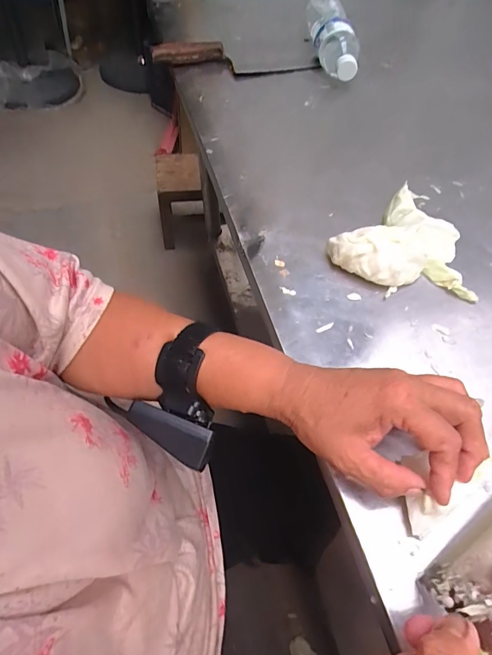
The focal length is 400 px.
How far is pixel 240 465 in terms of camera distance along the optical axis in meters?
0.930

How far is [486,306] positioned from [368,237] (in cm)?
13.9

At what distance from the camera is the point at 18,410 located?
0.769ft

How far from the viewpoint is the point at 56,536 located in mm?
211

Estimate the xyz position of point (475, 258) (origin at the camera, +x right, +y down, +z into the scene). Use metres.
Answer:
(0.252, -0.077, 0.430)

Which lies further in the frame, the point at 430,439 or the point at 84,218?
the point at 84,218

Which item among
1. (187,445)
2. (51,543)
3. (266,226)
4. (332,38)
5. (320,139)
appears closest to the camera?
(51,543)

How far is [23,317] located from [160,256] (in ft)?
4.067

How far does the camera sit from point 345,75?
0.612 metres

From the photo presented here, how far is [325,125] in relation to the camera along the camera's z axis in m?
0.577

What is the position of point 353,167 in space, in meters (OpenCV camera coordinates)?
(0.141, -0.211, 0.508)

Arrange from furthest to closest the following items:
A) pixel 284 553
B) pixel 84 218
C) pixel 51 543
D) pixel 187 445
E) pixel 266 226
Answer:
pixel 84 218, pixel 284 553, pixel 266 226, pixel 187 445, pixel 51 543

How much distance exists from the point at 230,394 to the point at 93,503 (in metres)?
0.109

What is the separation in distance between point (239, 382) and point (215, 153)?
0.346 meters

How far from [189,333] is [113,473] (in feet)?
0.359

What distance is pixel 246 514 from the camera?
0.929 meters

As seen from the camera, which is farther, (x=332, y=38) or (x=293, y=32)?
(x=293, y=32)

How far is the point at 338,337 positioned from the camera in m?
0.369

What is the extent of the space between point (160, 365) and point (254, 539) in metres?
0.747

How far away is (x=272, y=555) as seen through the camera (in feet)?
2.980

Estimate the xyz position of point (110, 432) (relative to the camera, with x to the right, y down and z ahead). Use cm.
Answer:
(-9.9, 7.6, 30.7)

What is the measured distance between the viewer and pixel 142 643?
29.2cm

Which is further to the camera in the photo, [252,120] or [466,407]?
[252,120]
